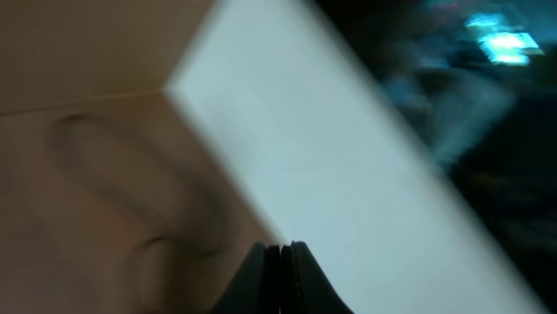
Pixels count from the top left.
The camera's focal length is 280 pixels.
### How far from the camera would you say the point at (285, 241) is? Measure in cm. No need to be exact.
about 68 centimeters

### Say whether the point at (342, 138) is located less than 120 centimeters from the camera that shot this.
yes

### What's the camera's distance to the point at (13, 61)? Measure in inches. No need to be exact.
about 16 inches

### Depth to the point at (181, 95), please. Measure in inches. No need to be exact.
about 28 inches

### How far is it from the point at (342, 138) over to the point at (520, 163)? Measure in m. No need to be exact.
about 0.90 meters

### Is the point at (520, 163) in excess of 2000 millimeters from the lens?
no

